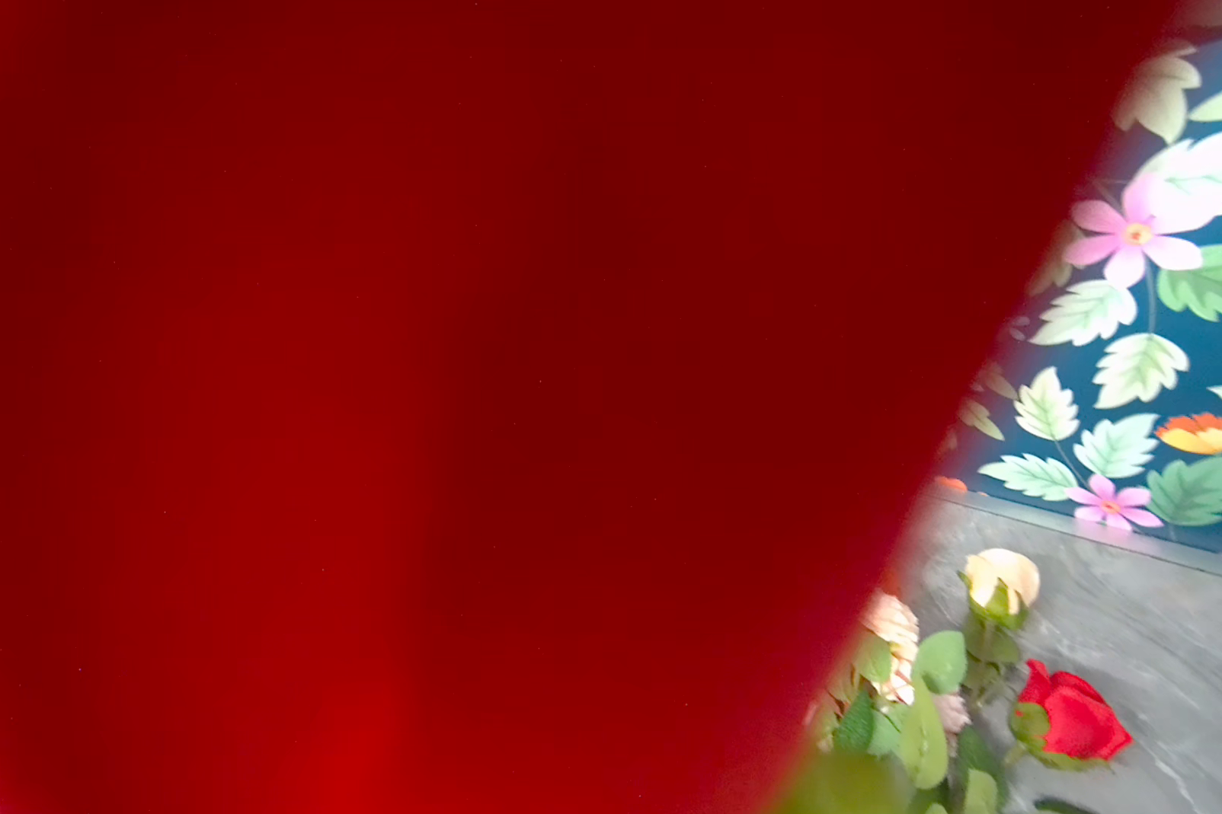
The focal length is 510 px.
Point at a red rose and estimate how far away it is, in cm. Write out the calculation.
Pixel: (1065, 725)
Edges: (1032, 751), (1093, 687)
Span in pixels = sqrt((1093 - 1032)**2 + (751 - 687)**2) = 88 px
Actual span ~ 5.8 cm
Depth = focal length * actual span / span in pixels = 510 * 5.8 / 88 = 33.6 cm
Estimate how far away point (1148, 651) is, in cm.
38.2
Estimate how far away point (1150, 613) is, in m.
0.400
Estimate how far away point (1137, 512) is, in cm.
45.6
